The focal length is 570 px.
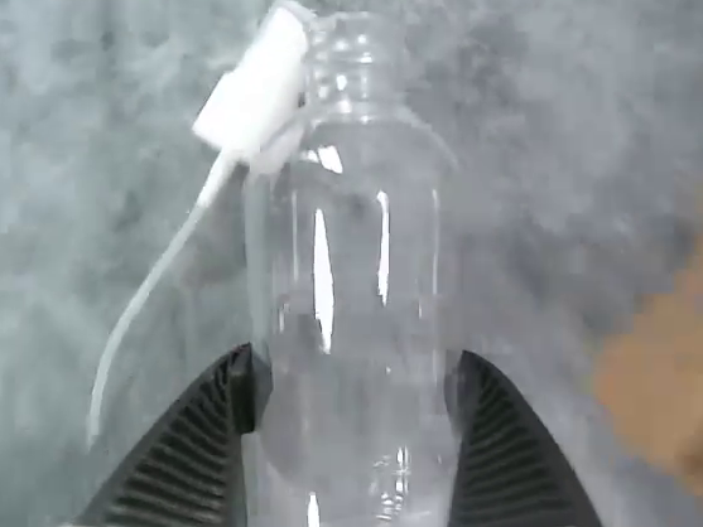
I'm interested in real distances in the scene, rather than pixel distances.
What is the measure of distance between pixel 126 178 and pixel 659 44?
0.535 feet

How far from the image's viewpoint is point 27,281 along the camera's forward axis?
18.8 cm

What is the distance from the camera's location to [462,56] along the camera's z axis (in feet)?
0.546

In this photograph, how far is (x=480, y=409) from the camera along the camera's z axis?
11.1 centimetres

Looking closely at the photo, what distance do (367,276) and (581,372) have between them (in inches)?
3.45

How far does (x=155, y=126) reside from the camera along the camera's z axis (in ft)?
0.577

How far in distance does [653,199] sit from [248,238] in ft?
0.407

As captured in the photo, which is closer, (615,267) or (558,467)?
(558,467)

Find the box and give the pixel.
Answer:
(688,376)

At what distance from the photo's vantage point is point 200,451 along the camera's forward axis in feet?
0.320

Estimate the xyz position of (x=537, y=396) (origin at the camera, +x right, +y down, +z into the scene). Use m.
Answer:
(0.060, 0.043, 0.181)

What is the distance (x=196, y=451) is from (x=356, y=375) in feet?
0.146

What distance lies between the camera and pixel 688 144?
0.544 feet

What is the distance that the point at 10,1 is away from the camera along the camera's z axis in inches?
6.81

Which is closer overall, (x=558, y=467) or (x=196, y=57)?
(x=558, y=467)

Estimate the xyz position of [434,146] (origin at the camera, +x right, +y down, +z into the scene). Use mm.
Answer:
(25, -35, 171)

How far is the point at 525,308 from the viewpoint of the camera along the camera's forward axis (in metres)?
0.176

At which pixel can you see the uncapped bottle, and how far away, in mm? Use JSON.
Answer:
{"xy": [352, 286], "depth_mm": 136}

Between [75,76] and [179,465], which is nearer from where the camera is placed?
[179,465]
